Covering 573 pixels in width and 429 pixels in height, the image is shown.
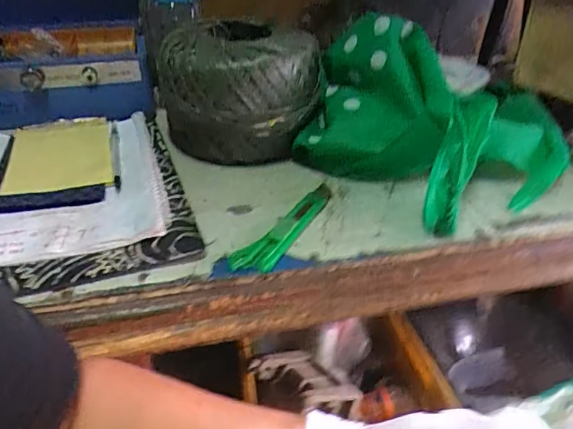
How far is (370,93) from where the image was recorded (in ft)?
1.72

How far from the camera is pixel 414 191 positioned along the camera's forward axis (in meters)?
0.51

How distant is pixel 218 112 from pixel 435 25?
0.67 meters

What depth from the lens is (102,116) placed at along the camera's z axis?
1.932ft

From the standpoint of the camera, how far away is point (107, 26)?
692mm

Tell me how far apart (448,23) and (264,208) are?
27.69 inches

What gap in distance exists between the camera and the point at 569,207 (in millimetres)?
513

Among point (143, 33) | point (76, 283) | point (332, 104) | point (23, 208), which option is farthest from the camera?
point (143, 33)

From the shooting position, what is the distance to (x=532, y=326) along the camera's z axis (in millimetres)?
996

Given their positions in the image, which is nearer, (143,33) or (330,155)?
(330,155)

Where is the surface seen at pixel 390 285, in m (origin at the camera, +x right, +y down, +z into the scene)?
(0.094, 0.064, 0.431)

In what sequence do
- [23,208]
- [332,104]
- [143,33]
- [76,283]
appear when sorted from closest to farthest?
[76,283] < [23,208] < [332,104] < [143,33]

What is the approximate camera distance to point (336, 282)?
418mm

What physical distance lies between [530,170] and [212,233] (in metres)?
0.35

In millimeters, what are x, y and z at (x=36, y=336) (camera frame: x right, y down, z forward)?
(-137, 67, 263)

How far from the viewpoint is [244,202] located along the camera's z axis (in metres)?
0.48

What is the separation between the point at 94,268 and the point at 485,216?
37.5 cm

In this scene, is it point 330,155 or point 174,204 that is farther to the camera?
point 330,155

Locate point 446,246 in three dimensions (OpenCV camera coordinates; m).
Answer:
(0.151, 0.030, 0.450)

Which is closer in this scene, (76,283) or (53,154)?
(76,283)

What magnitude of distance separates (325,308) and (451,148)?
0.20m

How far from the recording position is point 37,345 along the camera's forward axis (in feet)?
0.85

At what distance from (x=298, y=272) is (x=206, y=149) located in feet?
0.74
